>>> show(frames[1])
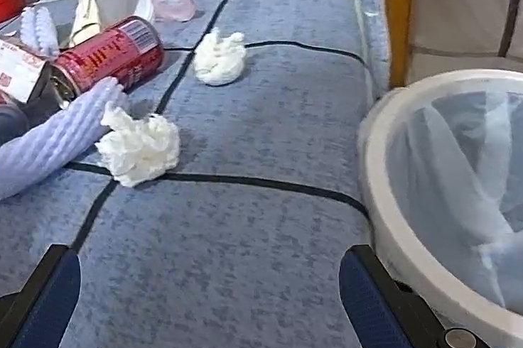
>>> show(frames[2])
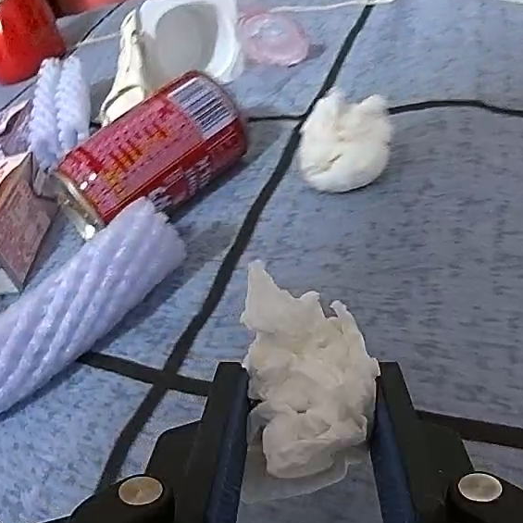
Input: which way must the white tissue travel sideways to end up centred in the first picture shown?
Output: right
